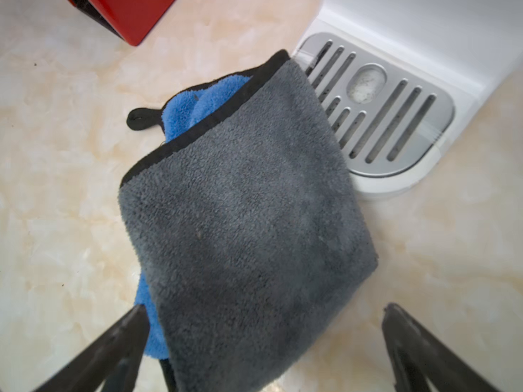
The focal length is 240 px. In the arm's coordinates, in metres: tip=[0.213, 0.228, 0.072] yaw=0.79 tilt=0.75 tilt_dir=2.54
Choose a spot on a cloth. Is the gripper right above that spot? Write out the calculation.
Cloth: pixel (246, 209)
Where the gripper would land: (276, 306)
Error right in the image ~ -0.015 m
Error up in the image ~ 0.046 m
Image right, in the arm's axes = (cos(yaw), sin(yaw)) = (cos(0.79), sin(0.79)) = (0.704, 0.710)
Image up, in the arm's axes = (-sin(yaw), cos(yaw)) = (-0.710, 0.704)
Move = error right * image right + error up * image up = -0.015 * (0.704, 0.710) + 0.046 * (-0.710, 0.704) = (-0.043, 0.022) m
New position = tip + move = (0.213, 0.228) + (-0.043, 0.022) = (0.170, 0.250) m
Length of the move = sqrt((-0.043)**2 + 0.022**2) = 0.048 m
Lined up (within 0.02 m)? 0.048 >= 0.02, so no
